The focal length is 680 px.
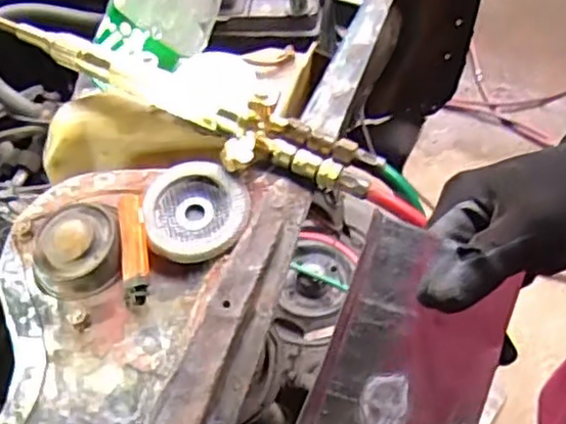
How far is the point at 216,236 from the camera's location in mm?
500

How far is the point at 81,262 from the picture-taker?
0.494 meters

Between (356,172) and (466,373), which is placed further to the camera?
(356,172)

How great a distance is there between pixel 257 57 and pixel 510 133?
5.278 feet

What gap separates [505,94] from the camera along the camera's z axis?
2146mm

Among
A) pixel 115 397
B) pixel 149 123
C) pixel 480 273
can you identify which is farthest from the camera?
pixel 149 123

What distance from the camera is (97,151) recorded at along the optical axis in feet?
1.952

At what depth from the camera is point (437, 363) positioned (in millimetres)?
385

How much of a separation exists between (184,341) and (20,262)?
15.2 centimetres

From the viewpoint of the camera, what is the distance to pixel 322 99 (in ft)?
1.915

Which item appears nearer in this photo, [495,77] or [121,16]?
[121,16]

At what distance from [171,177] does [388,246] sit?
0.215 m

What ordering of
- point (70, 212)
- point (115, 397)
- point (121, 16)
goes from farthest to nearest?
point (121, 16), point (70, 212), point (115, 397)

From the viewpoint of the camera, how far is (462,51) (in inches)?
35.36

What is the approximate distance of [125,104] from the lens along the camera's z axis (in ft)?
1.912

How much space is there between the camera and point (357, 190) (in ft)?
1.671

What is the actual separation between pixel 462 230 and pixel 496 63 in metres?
1.970

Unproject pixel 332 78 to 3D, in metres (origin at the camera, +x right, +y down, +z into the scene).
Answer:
(0.043, -0.116, 0.600)

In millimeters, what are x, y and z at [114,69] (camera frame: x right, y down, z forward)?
(-139, -117, 569)

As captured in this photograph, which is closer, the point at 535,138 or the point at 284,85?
the point at 284,85

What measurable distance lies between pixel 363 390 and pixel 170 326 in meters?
0.170

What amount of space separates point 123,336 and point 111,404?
4.7 cm

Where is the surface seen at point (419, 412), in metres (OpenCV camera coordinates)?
(0.077, 0.113, 0.382)
